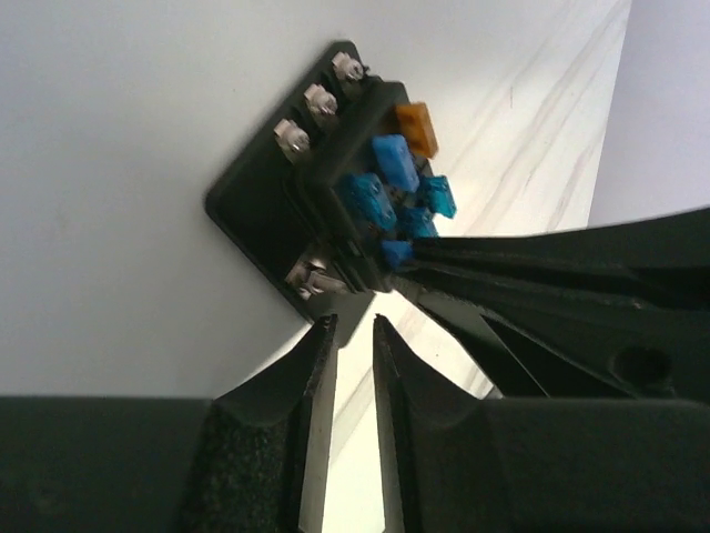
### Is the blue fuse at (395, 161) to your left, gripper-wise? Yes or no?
no

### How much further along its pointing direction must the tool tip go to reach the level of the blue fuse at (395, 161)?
Along where the gripper points, the separation between its tips and the blue fuse at (395, 161) is 0.9 inches.

